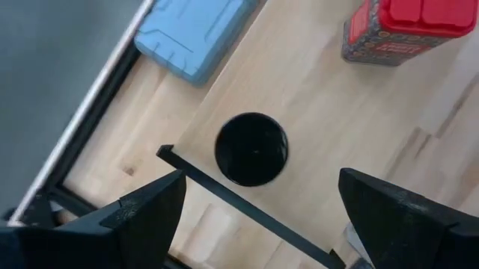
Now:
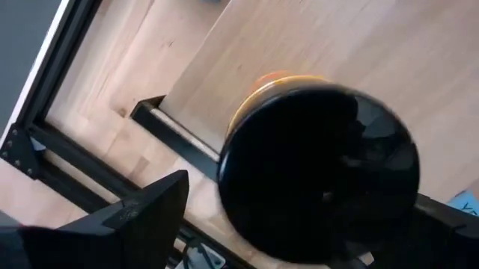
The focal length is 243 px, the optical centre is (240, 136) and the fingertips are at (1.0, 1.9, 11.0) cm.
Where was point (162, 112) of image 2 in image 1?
[174, 153]
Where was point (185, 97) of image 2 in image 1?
[188, 143]
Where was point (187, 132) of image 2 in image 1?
[191, 165]
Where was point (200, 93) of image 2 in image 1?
[198, 139]
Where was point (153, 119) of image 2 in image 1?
[170, 157]
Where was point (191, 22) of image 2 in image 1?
[185, 98]
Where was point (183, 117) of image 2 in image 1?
[187, 156]
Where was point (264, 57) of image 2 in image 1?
[239, 110]
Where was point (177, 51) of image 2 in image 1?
[174, 121]
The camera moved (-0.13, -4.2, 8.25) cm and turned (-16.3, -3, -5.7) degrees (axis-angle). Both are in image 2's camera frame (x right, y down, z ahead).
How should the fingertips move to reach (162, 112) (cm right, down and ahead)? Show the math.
Match in image 1: (174, 153)
Lens distortion: small
With the camera's turn undone = (174, 153) rotated by (16.3, 3, 5.7) degrees = (188, 77)
Shift in y = 77 - 112 = -35 px
Pixels from centre = 77 - 136 = -59 px
Depth = (focal length * move down - pixels from centre * move ahead) / shift = (243 * (-4.2) - (-59) * 8.25) / (-35) = (-1020.6 - (-486.75)) / (-35) = -533.85 / (-35) = 15.3 cm
Right of the camera = (x - centre x) * depth / focal length = (162 - 240) * 15.3 / 243 = -4.9 cm
Down from the camera = (y - centre y) * depth / focal length = (112 - 136) * 15.3 / 243 = -1.5 cm
Offset = (right, down, depth) - fingertips = (-4.9, -1.5, 15.3) - (1.0, 1.9, 11.0) = (-5.9, -3.4, 4.3) cm
Between the fingers? no
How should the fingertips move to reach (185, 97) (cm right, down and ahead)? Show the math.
Match in image 1: (188, 143)
Lens distortion: small
With the camera's turn undone = (188, 143) rotated by (16.3, 3, 5.7) degrees = (203, 68)
Shift in y = 68 - 97 = -29 px
Pixels from centre = 68 - 136 = -68 px
Depth = (focal length * move down - pixels from centre * move ahead) / shift = (243 * (-4.2) - (-68) * 8.25) / (-29) = (-1020.6 - (-561)) / (-29) = -459.6 / (-29) = 15.8 cm
Right of the camera = (x - centre x) * depth / focal length = (185 - 240) * 15.8 / 243 = -3.6 cm
Down from the camera = (y - centre y) * depth / focal length = (97 - 136) * 15.8 / 243 = -2.5 cm
Offset = (right, down, depth) - fingertips = (-3.6, -2.5, 15.8) - (1.0, 1.9, 11.0) = (-4.6, -4.4, 4.8) cm
Between the fingers? no
